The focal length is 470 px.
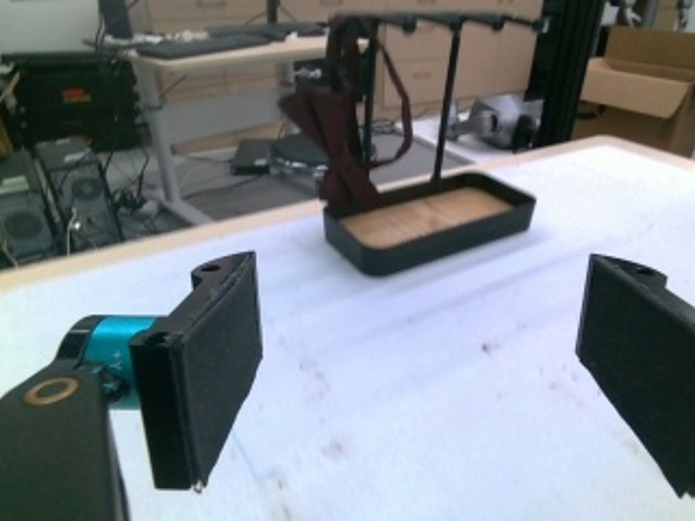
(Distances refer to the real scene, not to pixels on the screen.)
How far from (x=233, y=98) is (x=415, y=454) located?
186.5cm

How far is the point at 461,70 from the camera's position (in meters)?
3.052

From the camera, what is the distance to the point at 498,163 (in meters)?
0.666

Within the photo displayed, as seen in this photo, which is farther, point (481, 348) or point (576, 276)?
point (576, 276)

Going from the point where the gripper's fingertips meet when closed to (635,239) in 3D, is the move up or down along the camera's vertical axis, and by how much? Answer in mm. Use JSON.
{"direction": "up", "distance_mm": 28}

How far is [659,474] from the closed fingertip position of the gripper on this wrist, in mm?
218

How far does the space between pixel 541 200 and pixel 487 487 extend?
14.74 inches

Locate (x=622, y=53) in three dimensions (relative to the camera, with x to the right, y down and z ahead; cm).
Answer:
(122.8, -92.7, 202.4)

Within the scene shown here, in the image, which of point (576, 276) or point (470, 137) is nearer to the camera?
point (576, 276)

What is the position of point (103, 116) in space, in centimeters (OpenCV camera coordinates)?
(-121.9, -72.4, 242.0)

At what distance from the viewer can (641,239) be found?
0.444 metres

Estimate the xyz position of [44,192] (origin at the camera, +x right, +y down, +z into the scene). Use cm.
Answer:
(-83.4, -18.9, 134.2)

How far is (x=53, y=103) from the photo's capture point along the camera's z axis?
2.315m

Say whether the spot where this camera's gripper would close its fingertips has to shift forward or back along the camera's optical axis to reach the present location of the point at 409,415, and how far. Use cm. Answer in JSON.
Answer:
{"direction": "forward", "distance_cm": 16.0}

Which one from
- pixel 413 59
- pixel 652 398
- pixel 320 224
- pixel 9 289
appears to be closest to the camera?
pixel 652 398

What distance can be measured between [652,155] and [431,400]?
64.9cm

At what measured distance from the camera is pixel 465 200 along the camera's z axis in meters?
0.501

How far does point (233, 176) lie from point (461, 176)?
1875 mm

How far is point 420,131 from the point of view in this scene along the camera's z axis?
2.787 metres

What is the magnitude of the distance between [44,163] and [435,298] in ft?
5.083

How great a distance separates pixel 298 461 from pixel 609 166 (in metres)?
0.578

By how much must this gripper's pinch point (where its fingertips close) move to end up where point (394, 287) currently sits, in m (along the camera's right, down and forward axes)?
(0.022, 0.014, 0.268)

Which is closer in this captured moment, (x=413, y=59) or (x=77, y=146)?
(x=77, y=146)

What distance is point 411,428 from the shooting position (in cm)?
26.5

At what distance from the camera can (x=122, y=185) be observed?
211.9 cm

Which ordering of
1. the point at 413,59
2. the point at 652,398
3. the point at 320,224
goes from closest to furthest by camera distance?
the point at 652,398
the point at 320,224
the point at 413,59

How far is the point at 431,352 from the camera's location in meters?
0.317
